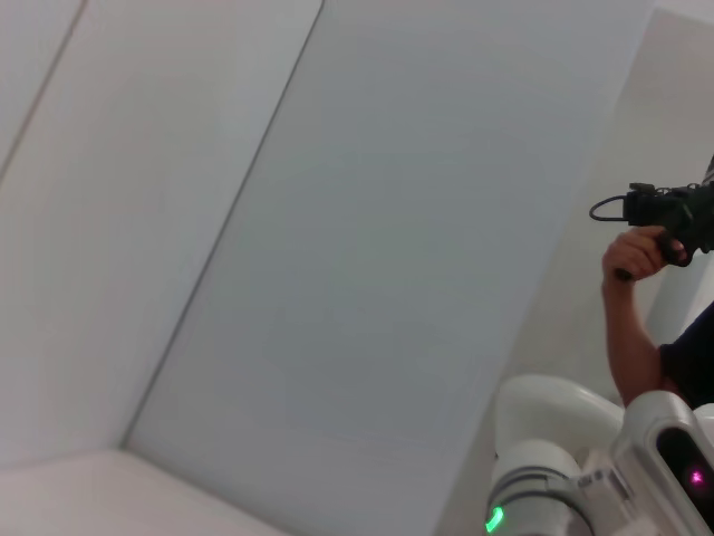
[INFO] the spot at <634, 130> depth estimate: 138.7 cm
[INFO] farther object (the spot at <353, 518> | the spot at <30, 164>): the spot at <353, 518>
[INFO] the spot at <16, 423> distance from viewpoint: 64.0 cm
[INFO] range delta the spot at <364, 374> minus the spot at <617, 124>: -58.4 cm
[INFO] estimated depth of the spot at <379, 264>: 81.9 cm
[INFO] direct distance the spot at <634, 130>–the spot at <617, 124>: 3.4 cm
